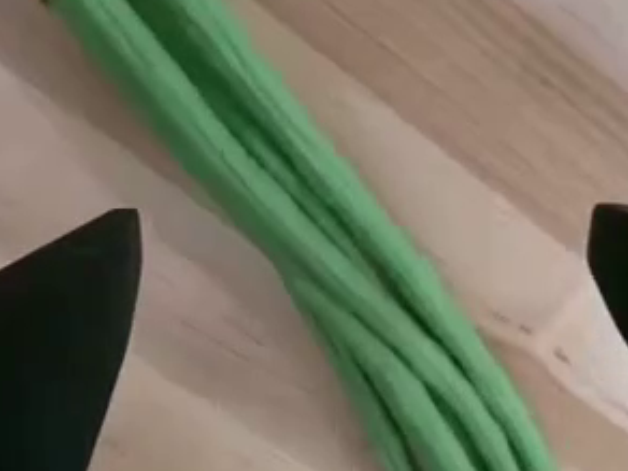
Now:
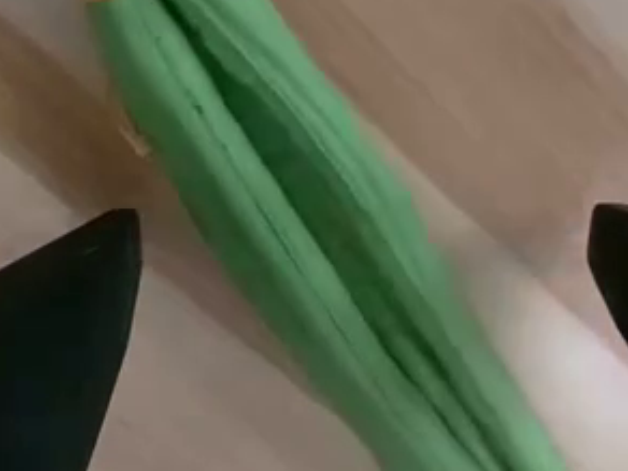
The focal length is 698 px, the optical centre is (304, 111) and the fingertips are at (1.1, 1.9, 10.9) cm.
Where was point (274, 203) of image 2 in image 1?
[130, 21]
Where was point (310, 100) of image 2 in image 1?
out of view
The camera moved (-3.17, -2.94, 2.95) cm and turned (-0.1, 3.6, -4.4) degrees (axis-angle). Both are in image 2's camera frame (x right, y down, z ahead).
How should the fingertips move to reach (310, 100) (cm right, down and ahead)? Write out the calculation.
Same point in image 1: out of view, so can't triangulate
Depth by eye ≈ 9.7 cm
Right of the camera = (x - centre x) × depth / focal length = (310 - 304) × 9.7 / 698 = 0.1 cm
Down from the camera = (y - centre y) × depth / focal length = (100 - 111) × 9.7 / 698 = -0.2 cm
From the fingertips = (right, down, depth) - fingertips = (0.1, -0.2, 9.7) - (1.1, 1.9, 10.9) = (-1.0, -2.1, -1.2) cm
Between the fingers? no
